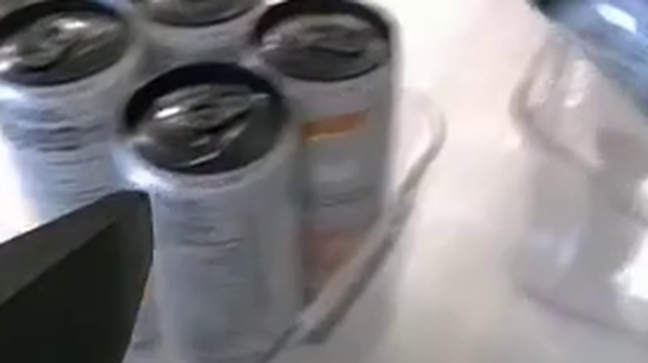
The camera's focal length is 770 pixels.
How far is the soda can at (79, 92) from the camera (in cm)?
26.7
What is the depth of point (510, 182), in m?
0.452
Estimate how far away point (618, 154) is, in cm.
47.3
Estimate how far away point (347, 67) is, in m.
0.272
